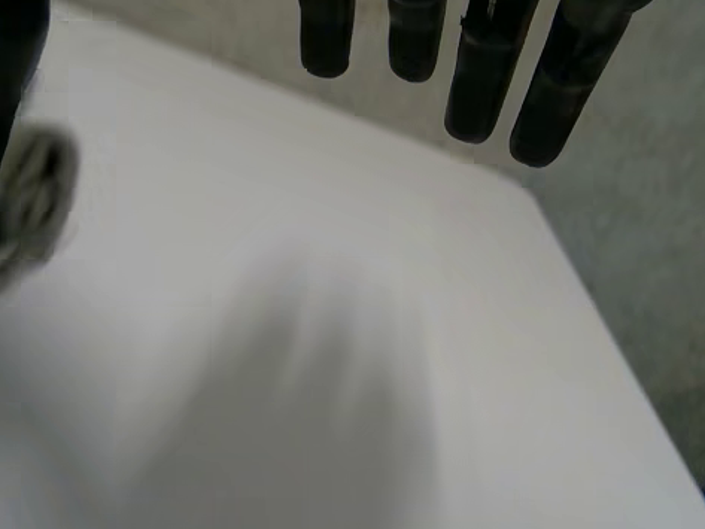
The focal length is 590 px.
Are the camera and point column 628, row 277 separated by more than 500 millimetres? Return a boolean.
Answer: True
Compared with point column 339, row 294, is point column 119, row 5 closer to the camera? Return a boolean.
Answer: False
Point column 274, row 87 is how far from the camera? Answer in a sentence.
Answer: Point column 274, row 87 has a depth from the camera of 634 millimetres.
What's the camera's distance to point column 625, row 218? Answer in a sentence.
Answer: In this image, the depth of point column 625, row 218 is roughly 699 millimetres.
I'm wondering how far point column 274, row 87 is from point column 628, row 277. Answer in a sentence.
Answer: From point column 628, row 277 to point column 274, row 87 it is 478 millimetres.
